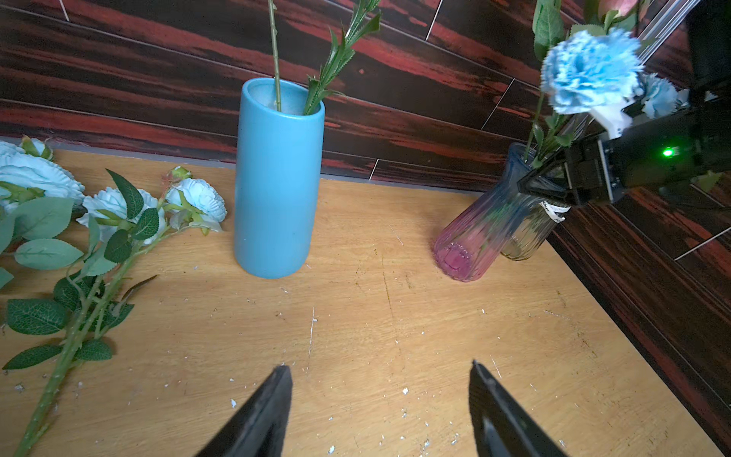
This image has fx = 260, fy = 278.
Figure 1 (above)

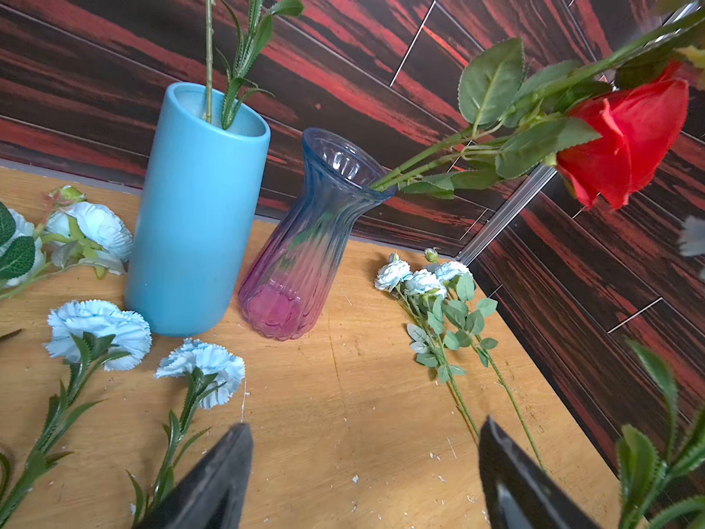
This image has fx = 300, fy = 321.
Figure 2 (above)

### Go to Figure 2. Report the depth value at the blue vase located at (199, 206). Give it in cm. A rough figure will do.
about 22 centimeters

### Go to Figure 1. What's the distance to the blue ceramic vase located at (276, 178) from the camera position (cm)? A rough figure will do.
about 25 centimeters

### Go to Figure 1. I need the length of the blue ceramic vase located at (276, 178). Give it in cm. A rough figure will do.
about 22 centimeters

